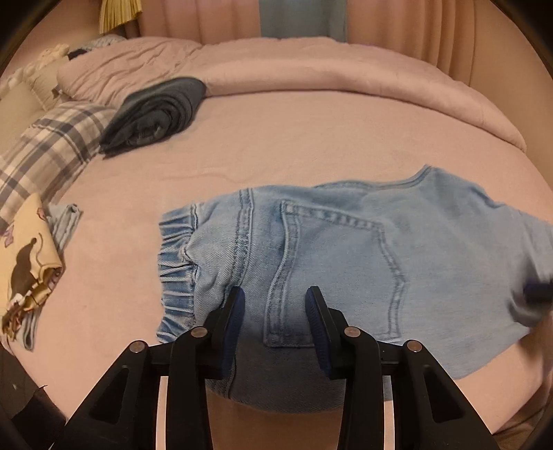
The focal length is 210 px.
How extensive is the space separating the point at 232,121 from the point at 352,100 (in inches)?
10.03

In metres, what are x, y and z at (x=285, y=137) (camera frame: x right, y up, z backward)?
(0.011, 0.132, -0.266)

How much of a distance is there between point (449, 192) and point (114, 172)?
45.3 centimetres

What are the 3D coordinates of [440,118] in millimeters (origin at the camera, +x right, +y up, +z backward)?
(396, 290, -351)

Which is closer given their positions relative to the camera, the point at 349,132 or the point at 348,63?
the point at 349,132

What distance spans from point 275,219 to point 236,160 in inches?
5.51

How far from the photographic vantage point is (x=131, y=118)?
23.9 centimetres

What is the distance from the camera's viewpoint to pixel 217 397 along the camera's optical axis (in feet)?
0.337

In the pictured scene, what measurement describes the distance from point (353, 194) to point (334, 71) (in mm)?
382

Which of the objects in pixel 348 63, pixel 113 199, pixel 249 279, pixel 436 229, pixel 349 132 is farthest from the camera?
pixel 348 63

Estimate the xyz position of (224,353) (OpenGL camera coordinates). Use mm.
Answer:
(-19, -42, -68)

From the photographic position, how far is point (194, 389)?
4.8 cm

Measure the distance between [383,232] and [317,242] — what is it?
58 mm

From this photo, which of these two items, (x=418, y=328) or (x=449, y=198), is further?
(x=449, y=198)

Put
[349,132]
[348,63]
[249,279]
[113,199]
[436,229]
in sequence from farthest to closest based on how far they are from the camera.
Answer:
[348,63], [349,132], [113,199], [436,229], [249,279]

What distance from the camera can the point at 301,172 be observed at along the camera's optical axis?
0.221 metres

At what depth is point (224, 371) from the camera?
0.063 meters

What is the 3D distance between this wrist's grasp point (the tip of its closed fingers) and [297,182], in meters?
0.123

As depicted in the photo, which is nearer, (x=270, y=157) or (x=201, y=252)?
(x=201, y=252)

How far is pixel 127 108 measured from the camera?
0.797ft

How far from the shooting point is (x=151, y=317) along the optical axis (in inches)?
5.24

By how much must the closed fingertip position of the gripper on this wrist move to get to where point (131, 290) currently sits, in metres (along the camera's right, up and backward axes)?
(-0.121, -0.009, -0.015)

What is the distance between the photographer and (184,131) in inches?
11.80

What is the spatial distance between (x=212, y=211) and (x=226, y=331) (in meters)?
0.084

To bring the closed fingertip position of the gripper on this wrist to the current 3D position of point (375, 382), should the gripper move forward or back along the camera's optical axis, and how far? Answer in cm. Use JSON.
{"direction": "back", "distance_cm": 8.1}

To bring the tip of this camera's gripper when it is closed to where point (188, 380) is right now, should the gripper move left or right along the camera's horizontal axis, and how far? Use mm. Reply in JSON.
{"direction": "left", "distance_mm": 26}

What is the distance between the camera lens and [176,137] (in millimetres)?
289
